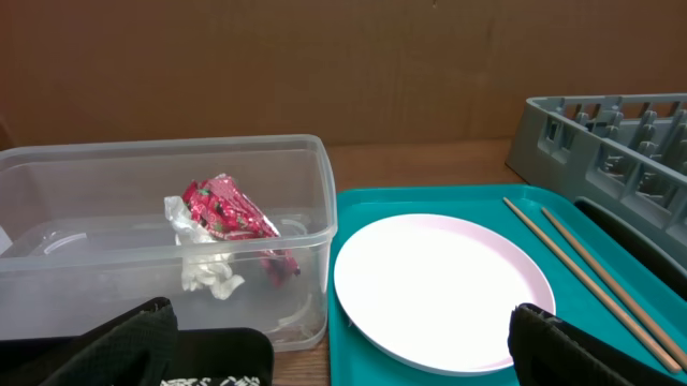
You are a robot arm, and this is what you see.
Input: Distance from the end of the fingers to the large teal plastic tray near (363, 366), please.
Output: 0.186 m
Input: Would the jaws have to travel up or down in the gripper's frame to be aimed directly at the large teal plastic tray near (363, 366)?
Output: down
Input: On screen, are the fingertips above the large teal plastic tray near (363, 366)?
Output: yes
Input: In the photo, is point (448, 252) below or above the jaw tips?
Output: above
